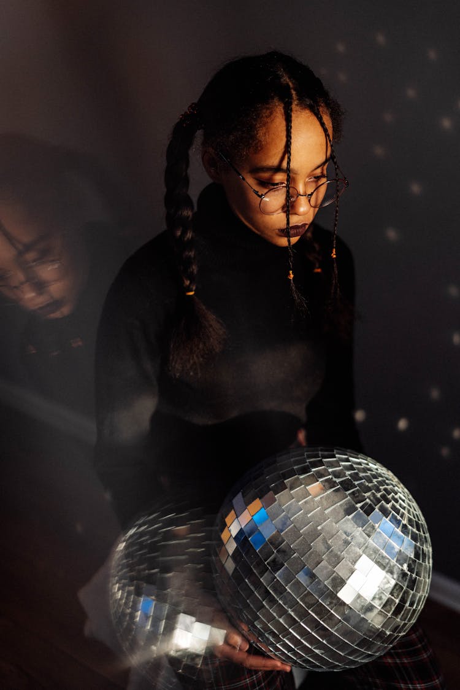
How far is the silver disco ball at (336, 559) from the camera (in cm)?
63.7
